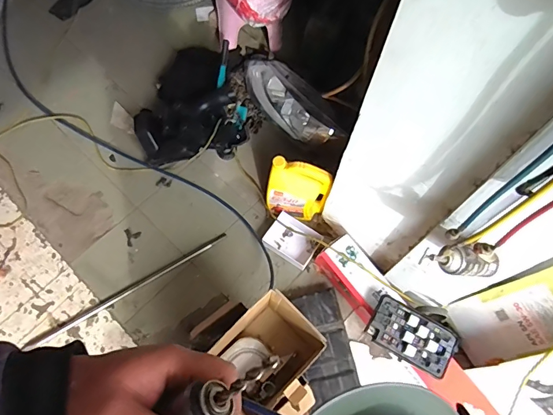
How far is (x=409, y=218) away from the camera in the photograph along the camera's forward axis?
44.51 inches

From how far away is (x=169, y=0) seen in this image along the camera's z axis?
6.079ft

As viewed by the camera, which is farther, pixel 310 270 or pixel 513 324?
pixel 310 270

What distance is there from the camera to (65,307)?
4.530ft

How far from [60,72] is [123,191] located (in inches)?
26.69

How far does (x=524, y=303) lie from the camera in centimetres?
118.9

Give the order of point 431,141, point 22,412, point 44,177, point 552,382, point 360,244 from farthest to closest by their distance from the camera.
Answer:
point 44,177 > point 360,244 > point 552,382 > point 431,141 > point 22,412

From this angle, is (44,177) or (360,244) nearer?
(360,244)

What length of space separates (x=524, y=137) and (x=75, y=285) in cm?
135.9

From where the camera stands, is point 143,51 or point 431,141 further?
point 143,51

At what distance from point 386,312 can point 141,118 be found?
1087 millimetres

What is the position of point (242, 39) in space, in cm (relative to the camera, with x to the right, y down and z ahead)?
(-15.5, -76.9, 191.4)

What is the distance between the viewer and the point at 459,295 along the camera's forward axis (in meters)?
1.25

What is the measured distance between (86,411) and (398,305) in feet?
3.68

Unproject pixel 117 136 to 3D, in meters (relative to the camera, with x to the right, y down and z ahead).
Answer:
(-0.643, -0.286, 1.667)

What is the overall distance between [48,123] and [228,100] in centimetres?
74.1

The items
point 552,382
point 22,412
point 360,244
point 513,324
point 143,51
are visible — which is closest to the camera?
point 22,412

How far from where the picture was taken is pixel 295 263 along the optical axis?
4.900 feet

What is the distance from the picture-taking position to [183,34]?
5.980 feet

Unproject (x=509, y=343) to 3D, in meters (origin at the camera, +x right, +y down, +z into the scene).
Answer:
(0.665, 0.388, 1.240)

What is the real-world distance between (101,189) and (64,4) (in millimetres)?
1002

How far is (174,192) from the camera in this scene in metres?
1.56

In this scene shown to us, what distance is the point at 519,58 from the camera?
0.64 m
